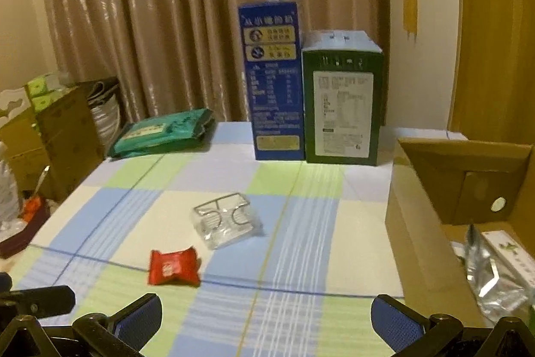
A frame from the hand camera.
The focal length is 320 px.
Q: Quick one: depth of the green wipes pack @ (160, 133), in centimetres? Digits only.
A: 58.2
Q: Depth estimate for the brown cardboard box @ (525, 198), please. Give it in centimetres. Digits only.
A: 32.0
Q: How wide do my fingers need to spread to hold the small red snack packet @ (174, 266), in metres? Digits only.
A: 0.038
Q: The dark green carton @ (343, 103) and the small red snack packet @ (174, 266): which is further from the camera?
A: dark green carton
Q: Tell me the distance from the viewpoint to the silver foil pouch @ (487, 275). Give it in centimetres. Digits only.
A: 24.0
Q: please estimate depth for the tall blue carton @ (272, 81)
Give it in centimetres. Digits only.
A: 45.5
